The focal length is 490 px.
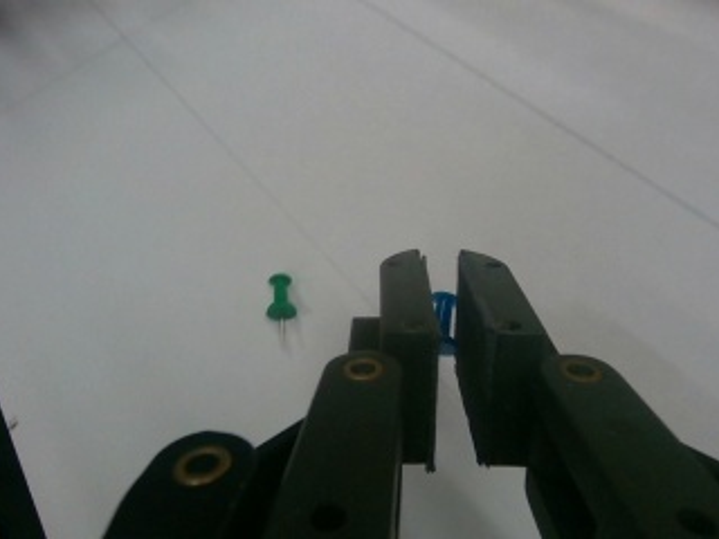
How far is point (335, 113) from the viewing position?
19.7 centimetres

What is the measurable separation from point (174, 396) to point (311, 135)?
0.351ft

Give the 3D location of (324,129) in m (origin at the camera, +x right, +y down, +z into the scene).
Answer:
(-0.013, -0.055, 0.194)

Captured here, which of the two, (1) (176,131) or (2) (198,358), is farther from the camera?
(1) (176,131)

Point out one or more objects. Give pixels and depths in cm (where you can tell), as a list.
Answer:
- green pushpin [279,297]: 15.7 cm
- blue pushpin [443,308]

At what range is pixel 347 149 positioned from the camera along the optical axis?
0.187 metres

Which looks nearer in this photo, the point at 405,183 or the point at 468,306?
the point at 468,306

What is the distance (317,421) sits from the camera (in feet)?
0.204

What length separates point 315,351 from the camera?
0.151 metres

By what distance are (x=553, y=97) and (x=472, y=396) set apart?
0.136 meters

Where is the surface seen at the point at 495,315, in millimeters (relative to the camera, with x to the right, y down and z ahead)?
(23, 8, 80)

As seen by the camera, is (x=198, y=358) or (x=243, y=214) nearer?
(x=198, y=358)

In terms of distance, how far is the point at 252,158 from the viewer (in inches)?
7.65

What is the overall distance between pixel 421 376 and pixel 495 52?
0.533 feet

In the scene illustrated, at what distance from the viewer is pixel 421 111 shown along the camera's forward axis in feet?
0.617

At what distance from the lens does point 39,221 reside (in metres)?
0.202

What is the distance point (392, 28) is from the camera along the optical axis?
8.44 inches

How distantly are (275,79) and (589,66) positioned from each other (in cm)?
12.9
